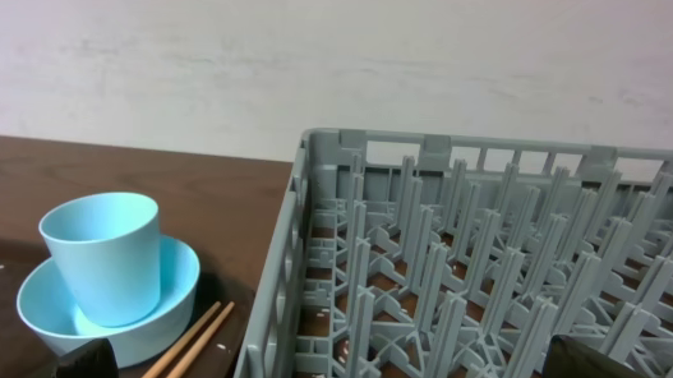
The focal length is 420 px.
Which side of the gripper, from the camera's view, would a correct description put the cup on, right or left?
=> left
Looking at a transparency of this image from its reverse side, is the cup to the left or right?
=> right
